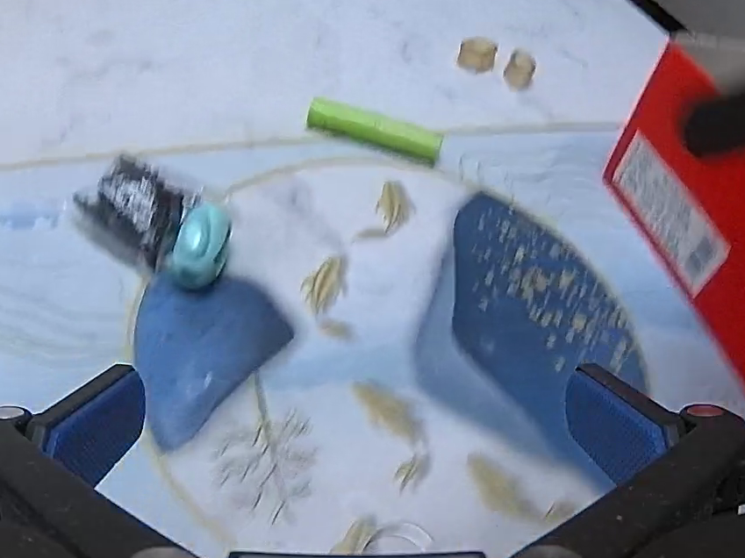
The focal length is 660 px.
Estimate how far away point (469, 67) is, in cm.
48.2
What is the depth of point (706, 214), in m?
0.330
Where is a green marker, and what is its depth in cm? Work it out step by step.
Pixel: (375, 130)
Endpoints: (309, 110), (440, 149)
Span in pixels = sqrt((440 - 309)^2 + (149 - 110)^2) = 137 px
Physical span: about 8.1 cm
Distance from the camera = focal length * physical span / span in pixels = 660 * 8.1 / 137 = 39.0 cm
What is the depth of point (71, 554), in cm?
5.8
